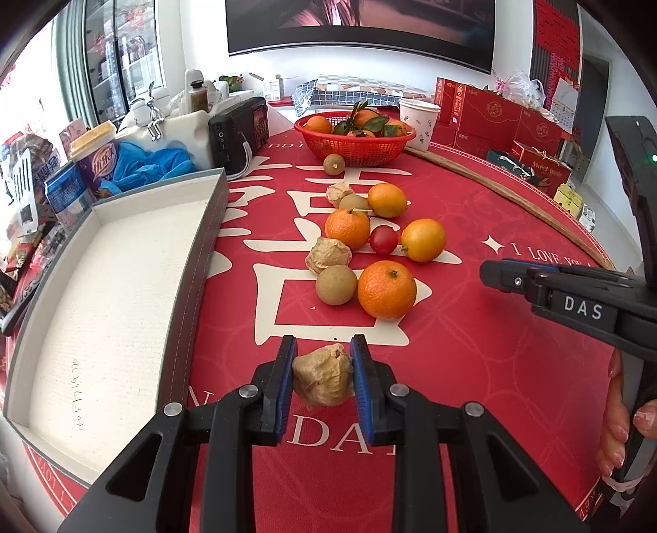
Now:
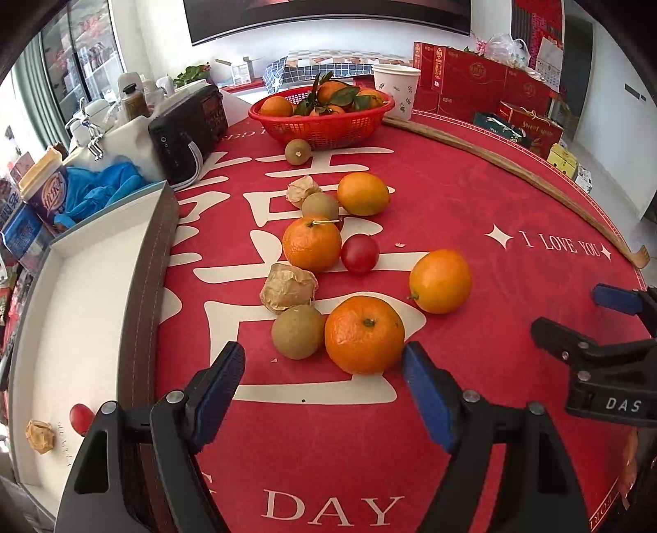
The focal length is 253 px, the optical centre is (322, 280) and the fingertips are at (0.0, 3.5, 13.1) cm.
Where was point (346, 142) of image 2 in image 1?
[374, 162]
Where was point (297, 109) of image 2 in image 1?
[335, 129]
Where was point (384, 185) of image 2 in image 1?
[404, 196]
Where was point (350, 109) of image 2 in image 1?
[379, 135]
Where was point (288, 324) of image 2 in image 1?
[332, 274]
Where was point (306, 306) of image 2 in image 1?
[344, 266]
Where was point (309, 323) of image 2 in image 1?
[347, 276]
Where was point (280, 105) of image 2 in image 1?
[323, 124]
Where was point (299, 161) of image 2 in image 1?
[334, 172]
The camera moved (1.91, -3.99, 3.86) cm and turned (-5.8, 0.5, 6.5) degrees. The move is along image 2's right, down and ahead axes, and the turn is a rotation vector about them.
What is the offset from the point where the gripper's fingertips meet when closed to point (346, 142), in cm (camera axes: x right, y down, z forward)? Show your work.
Same point in image 1: (374, 162)
Lens distortion: large, but it has little effect on this depth
Without the rotation = (374, 162) rotated by (5.8, -0.5, -6.5) degrees = (359, 124)
Disparity in y = 124 - 142 = -18 px
Pixels from centre = 124 - 280 = -156 px
Depth = (focal length · move down - pixels from centre · move ahead) / disparity = (253 · (-3.99) - (-156) · 3.86) / (-18) = (-1009.47 - (-602.16)) / (-18) = -407.31 / (-18) = 22.6 cm
Right of the camera ≈ 2.5 cm
Down from the camera ≈ -13.9 cm
From the fingertips = (right, down, depth) - fingertips = (2.5, -13.9, 22.6) - (0.0, 3.5, 13.1) = (2.5, -17.4, 9.5) cm
Between the fingers? no
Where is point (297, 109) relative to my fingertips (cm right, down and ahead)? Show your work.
Same point in image 1: (335, 129)
Lens distortion: too large to triangulate
Estimated depth ≈ 22.9 cm
Right of the camera ≈ -2.7 cm
Down from the camera ≈ -18.6 cm
From the fingertips = (right, down, depth) - fingertips = (-2.7, -18.6, 22.9) - (0.0, 3.5, 13.1) = (-2.7, -22.1, 9.8) cm
Between the fingers? no
